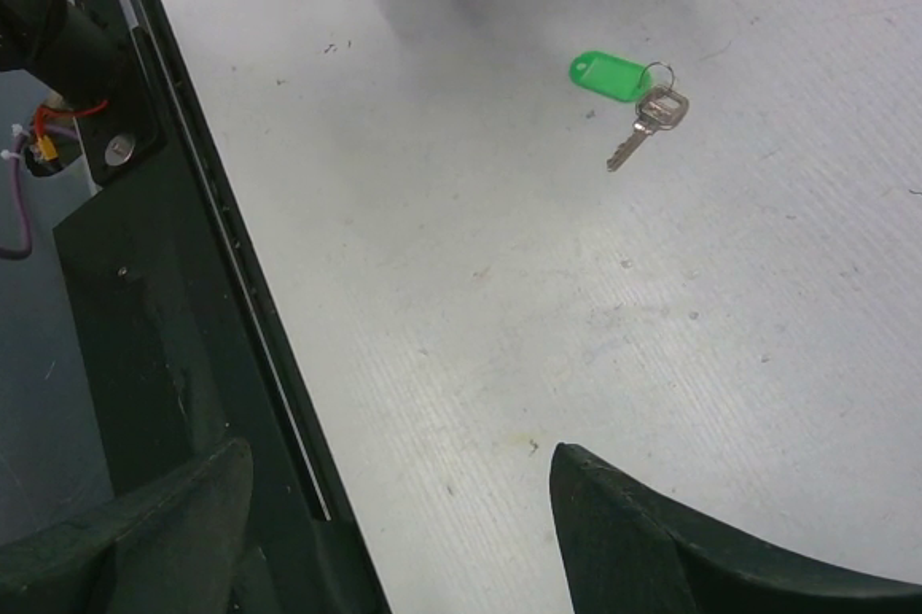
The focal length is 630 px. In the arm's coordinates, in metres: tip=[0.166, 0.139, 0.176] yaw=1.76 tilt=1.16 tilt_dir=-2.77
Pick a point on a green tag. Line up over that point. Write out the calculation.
Green tag: at (601, 72)
Where the gripper would land: (542, 502)
Offset right in the picture ≈ 0.045 m
Offset up in the picture ≈ 0.240 m
Picture right, in the arm's axes = (cos(yaw), sin(yaw)) = (cos(1.76), sin(1.76)) = (-0.188, 0.982)
Picture up, in the arm's axes = (-sin(yaw), cos(yaw)) = (-0.982, -0.188)
Move = offset right × picture right + offset up × picture up = 0.045 × (-0.188, 0.982) + 0.240 × (-0.982, -0.188) = (-0.244, -0.001) m
New position = tip + move = (0.166, 0.139) + (-0.244, -0.001) = (-0.078, 0.138) m
Length of the move = √((-0.244)² + (-0.001)²) = 0.244 m
Already lined up (within 0.02 m)? 0.244 ≥ 0.02, so no
